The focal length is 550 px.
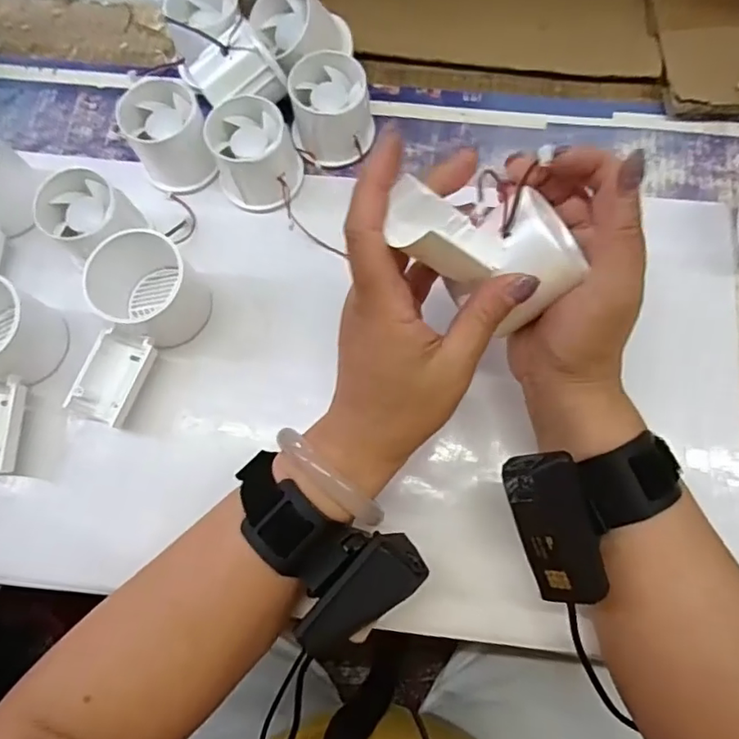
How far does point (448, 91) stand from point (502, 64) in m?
0.052

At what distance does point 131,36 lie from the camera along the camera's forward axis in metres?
0.437

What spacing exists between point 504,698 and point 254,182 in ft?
1.394

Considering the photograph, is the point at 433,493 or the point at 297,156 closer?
the point at 433,493

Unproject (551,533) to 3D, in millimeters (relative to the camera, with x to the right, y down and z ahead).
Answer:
(84, 76, 251)

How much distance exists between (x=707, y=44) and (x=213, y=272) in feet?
1.283

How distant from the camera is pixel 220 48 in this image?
1.177ft

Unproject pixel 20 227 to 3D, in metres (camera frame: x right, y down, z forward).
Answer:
(-0.246, -0.100, 0.391)

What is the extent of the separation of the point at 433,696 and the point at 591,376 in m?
0.364

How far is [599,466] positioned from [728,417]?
13.4 centimetres

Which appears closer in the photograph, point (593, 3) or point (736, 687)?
point (736, 687)

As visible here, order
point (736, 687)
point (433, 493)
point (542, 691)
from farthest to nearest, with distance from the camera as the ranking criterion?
1. point (542, 691)
2. point (433, 493)
3. point (736, 687)

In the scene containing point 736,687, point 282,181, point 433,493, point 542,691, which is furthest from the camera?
point 542,691

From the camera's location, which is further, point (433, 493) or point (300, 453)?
point (433, 493)

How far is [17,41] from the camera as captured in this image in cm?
43.9

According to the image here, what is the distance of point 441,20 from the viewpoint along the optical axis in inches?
17.08

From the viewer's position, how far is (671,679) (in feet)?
0.844

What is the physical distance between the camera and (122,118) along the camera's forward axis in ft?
1.182

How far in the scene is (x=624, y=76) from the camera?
0.400 metres

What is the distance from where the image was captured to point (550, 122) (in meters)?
0.397

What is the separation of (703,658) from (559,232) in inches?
8.53

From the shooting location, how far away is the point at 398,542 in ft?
0.912

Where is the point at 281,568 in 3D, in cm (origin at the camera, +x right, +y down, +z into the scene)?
(-4.3, 9.6, 26.7)
